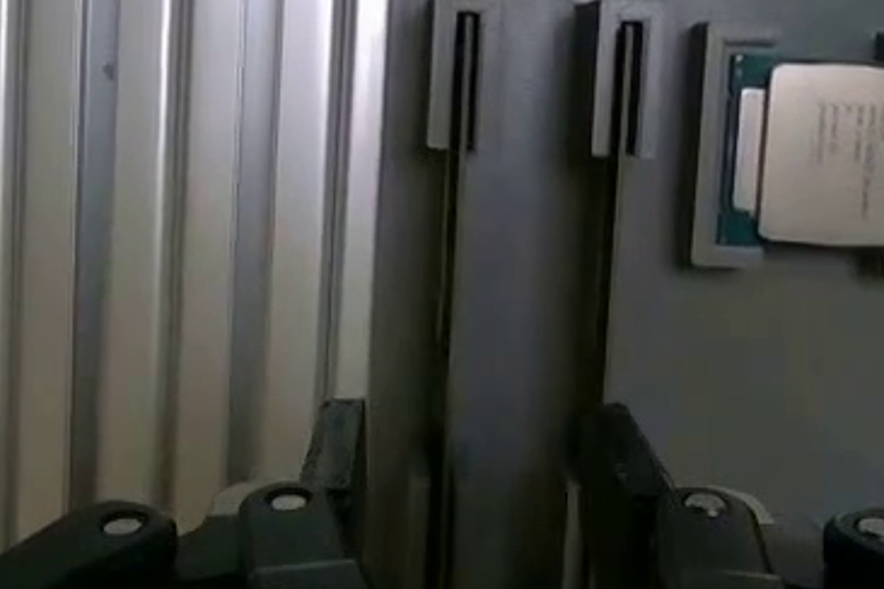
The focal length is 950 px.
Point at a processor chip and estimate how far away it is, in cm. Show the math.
Position in the image: (846, 150)
Edge pixels: (836, 244), (848, 65)
Span in the image = √((848 - 836)² + (244 - 65)²) = 179 px
Real span ≈ 4.2 cm
Distance from the camera = focal length × real span / span in the image = 950 × 4.2 / 179 = 22.3 cm
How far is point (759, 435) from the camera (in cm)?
23.8
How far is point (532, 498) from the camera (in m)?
0.24
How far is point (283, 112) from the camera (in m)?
0.24
